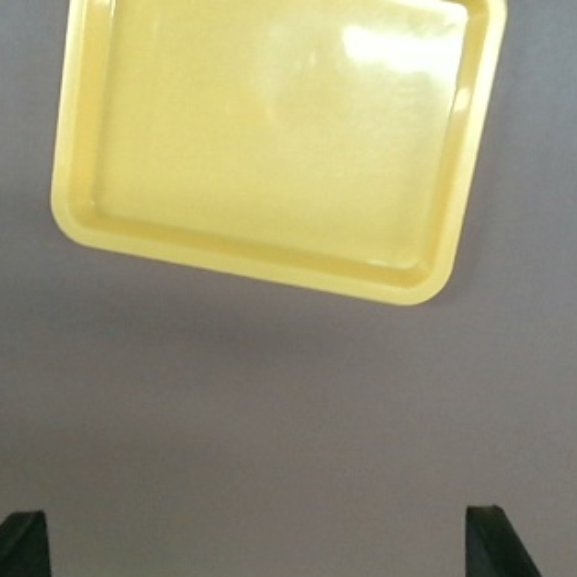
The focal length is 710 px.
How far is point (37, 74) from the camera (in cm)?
59.1
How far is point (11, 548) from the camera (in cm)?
13.1
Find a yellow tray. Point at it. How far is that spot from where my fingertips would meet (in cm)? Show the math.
Where the fingertips would meet: at (258, 521), depth ≈ 16.4 cm
Yellow tray: at (273, 94), depth ≈ 57.6 cm
Forward = object depth - fingertip depth = 57.6 - 16.4 = 41.2 cm
Right of the fingertips ≈ -1.4 cm
Down from the fingertips ≈ -19.7 cm
Straight-line distance = sqrt(forward^2 + right^2 + down^2) = sqrt(41.2^2 + (-1.4)^2 + (-19.7)^2) = 45.7 cm
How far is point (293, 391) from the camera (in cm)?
62.3
